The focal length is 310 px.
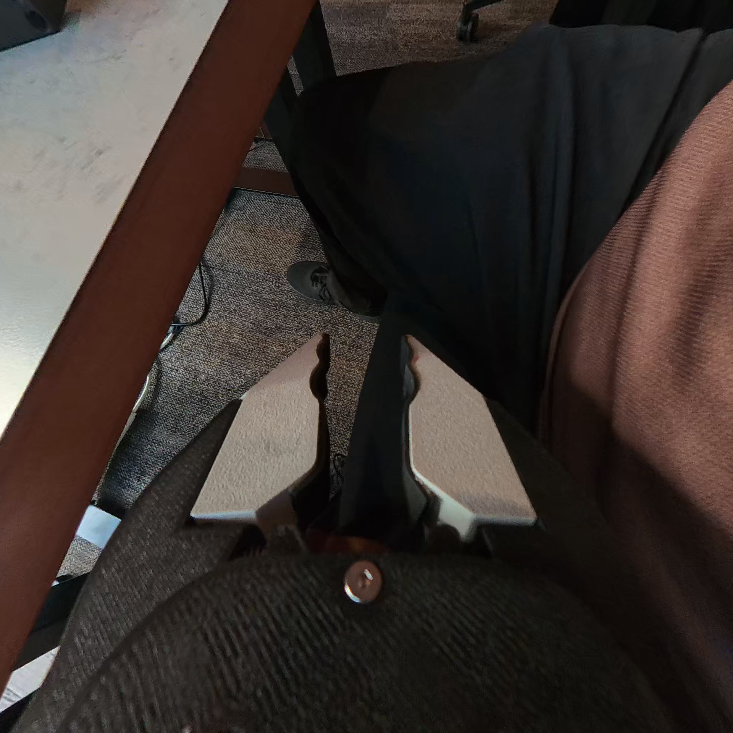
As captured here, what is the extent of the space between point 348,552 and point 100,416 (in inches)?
4.07

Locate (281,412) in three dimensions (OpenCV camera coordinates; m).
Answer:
(-0.025, 0.013, 0.089)

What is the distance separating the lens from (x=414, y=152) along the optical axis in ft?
0.634

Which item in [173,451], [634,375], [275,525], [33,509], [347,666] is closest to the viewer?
[347,666]

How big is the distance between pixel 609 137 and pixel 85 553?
1205 mm

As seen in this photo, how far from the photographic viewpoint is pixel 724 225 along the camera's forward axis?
89 millimetres

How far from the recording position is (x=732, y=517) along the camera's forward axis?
8.3cm

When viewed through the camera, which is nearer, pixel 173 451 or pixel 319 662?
pixel 319 662

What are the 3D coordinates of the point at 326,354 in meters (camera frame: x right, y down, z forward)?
(-0.017, -0.005, 0.128)

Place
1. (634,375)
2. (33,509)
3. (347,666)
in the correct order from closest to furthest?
(347,666) → (33,509) → (634,375)

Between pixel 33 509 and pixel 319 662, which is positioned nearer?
pixel 319 662

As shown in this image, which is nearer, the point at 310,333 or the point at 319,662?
the point at 319,662

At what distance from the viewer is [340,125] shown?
8.78 inches

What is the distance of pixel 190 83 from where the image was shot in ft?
0.327

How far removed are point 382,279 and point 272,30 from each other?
0.164 metres

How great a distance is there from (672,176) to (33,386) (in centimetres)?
21.7

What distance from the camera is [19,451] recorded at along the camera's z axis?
0.082m

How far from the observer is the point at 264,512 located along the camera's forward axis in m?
0.064

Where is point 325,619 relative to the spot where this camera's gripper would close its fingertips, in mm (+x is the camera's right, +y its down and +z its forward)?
(-6, 53, -107)

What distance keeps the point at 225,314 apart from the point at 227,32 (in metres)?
0.852

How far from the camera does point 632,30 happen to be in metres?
0.175

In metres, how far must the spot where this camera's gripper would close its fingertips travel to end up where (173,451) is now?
0.862

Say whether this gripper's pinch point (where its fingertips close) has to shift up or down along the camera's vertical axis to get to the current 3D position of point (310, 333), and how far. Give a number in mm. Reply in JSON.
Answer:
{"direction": "up", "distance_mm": 73}

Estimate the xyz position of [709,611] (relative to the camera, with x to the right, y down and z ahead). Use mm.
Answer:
(100, 71, 89)

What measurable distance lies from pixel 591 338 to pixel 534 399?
5.6 cm

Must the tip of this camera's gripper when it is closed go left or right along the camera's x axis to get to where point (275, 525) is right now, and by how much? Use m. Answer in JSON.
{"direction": "left", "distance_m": 0.019}

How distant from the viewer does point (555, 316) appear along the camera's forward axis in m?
0.168
